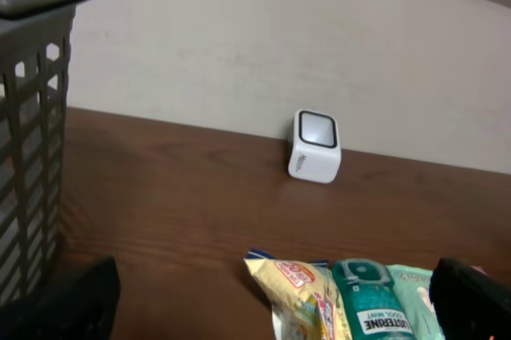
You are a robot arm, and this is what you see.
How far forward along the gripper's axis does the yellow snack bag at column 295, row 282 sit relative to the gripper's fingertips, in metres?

Around 0.143 metres

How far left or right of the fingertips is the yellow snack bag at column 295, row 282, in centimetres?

Right 2.1 centimetres

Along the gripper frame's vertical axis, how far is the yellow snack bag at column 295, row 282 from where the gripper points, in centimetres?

Down 15.5 centimetres

